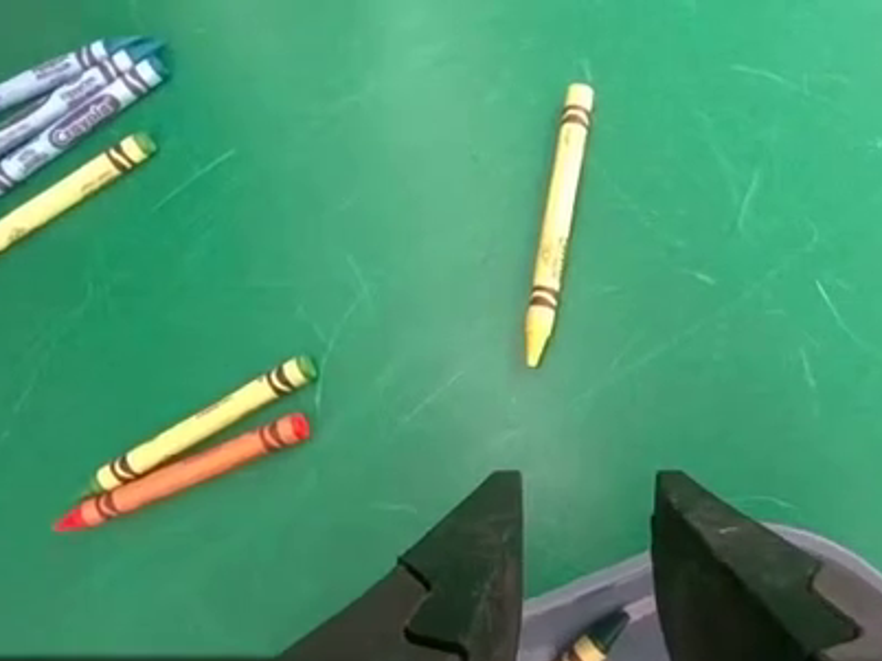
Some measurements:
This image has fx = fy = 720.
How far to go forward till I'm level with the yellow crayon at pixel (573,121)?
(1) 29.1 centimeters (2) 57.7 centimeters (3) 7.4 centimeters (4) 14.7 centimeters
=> 4
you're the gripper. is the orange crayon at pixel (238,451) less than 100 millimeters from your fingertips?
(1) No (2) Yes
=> 1
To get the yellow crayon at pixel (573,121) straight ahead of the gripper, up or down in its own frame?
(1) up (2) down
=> 1
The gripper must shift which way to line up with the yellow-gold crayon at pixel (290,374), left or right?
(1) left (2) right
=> 1
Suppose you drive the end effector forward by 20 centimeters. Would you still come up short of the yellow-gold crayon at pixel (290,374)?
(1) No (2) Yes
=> 1
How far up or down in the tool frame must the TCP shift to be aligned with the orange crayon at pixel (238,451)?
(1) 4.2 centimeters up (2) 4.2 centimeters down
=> 2
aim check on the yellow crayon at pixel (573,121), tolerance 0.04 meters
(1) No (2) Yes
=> 1
